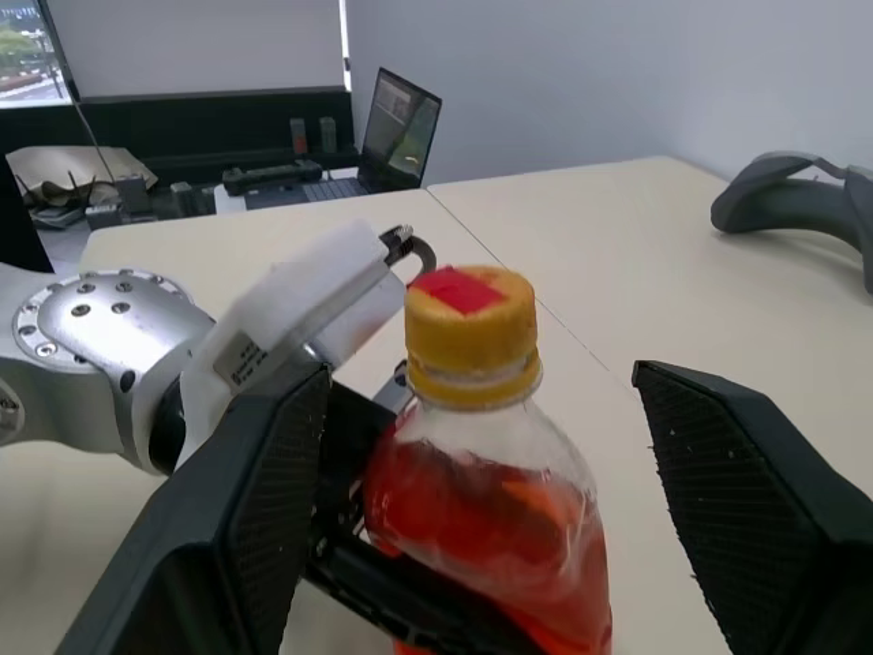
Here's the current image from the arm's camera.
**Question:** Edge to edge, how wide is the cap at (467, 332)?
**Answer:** 2.6 centimeters

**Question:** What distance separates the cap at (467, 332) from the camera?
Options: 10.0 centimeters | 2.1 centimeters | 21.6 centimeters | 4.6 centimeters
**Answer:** 10.0 centimeters

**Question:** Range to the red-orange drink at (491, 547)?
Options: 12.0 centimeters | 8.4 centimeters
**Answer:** 12.0 centimeters

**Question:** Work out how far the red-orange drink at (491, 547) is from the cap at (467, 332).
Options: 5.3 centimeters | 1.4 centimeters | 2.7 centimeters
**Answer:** 5.3 centimeters

